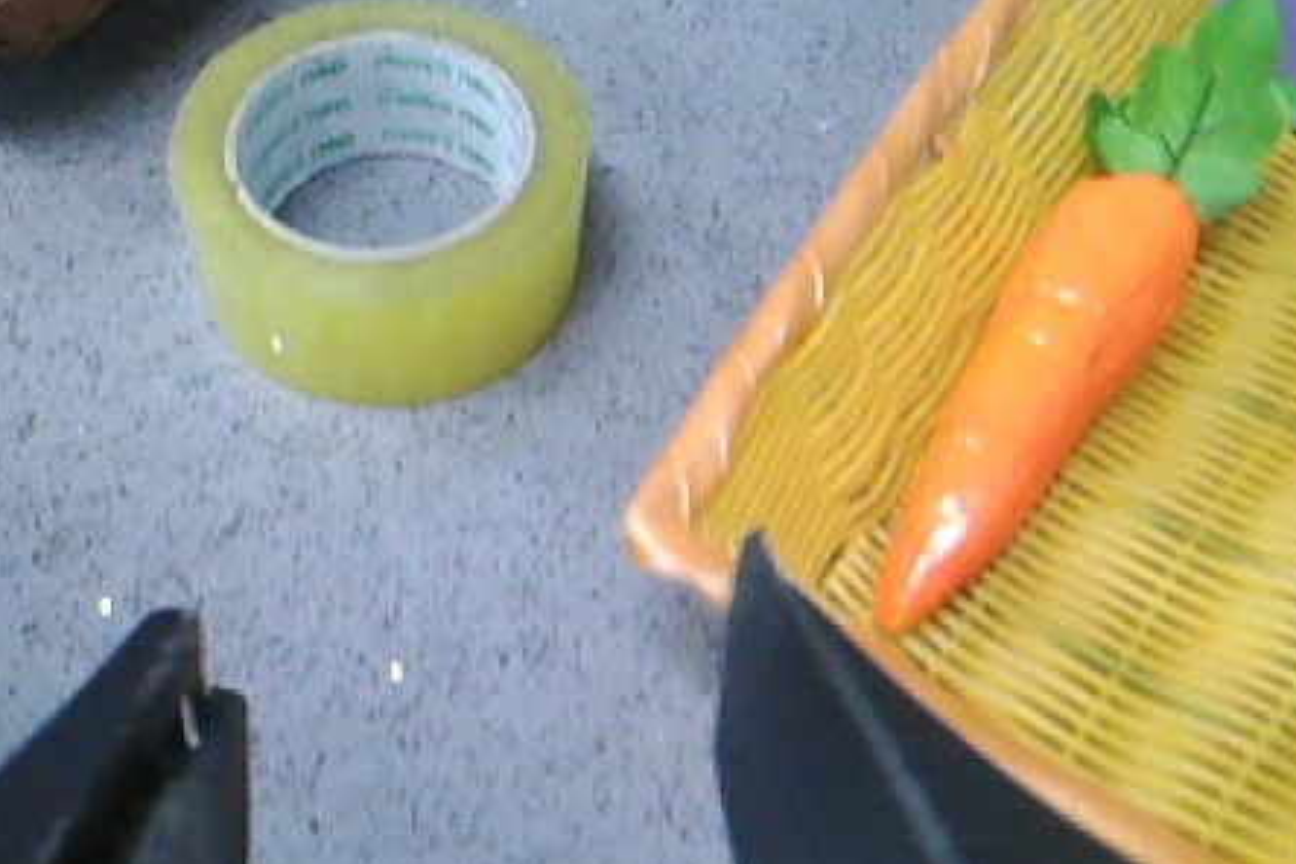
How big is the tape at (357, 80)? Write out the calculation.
Physical span ≈ 10.3 cm
Edges: (179, 202), (582, 202)
Apparent span = 582 − 179 = 403 px
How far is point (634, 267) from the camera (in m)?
0.41
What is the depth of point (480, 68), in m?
0.40
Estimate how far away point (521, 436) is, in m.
0.38
